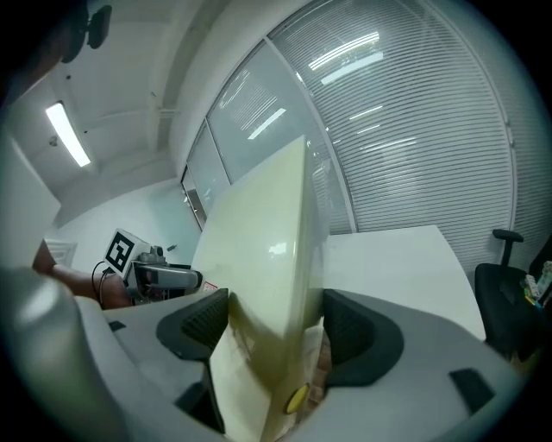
Question: Give me the range from the camera to the folder @ (x=267, y=293). In millimeters, please. No need to be exact. Leave out the unit.
Answer: 69

Question: From where this photo was taken, how far away is the point at (x=229, y=154)? In millimeters, please. No need to be exact. Leave out the unit.
Answer: 1187

Question: closer one? the point at (x=197, y=126) / the point at (x=360, y=234)
Answer: point at (x=360, y=234)

Question: What is the Euclidean distance between the folder @ (x=267, y=293) and the point at (x=375, y=237)? In millimeters, please. No need to be exact. Leave out the unit.
Answer: 715

Question: How far into the scene is the point at (x=385, y=177), counting from the camera? In millimeters, please. No need to be exact. Leave out the unit.
Answer: 545

